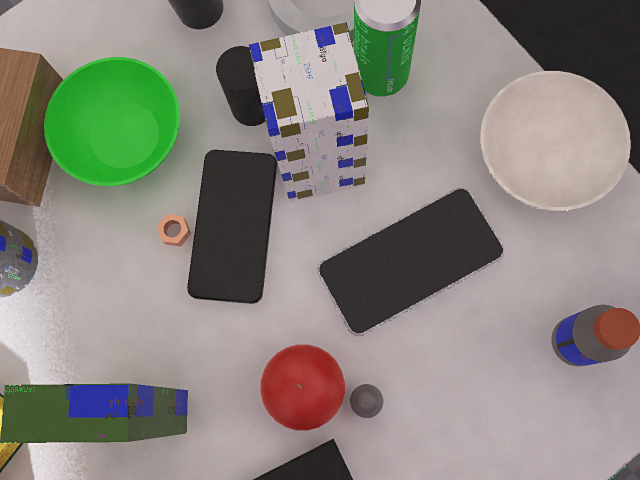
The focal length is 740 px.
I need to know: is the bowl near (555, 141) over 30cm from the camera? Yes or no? Yes
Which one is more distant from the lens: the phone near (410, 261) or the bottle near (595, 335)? I think the phone.
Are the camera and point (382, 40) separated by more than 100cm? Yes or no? No
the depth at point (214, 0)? I'd estimate 69.6cm.
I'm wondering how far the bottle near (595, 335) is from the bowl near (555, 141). 21.0cm
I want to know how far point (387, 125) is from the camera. It's roughly 70.2cm from the lens.
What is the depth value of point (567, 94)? Estimated at 68.0cm.
